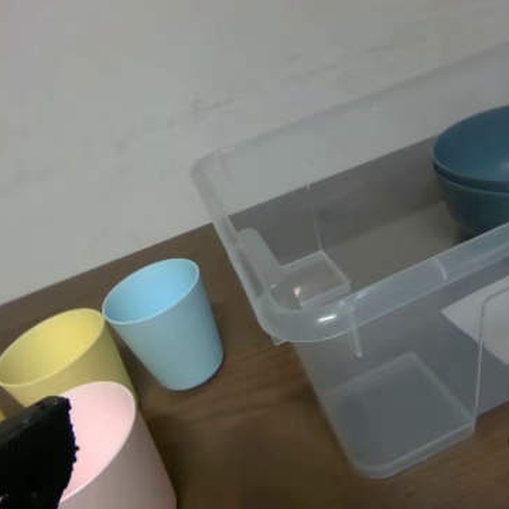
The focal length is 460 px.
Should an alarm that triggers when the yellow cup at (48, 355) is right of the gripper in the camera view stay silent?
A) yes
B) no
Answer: A
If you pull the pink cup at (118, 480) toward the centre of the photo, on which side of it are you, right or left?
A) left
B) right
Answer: B
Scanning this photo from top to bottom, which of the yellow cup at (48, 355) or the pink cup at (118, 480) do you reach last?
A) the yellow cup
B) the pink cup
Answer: B
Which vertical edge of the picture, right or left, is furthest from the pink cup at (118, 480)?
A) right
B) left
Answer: A
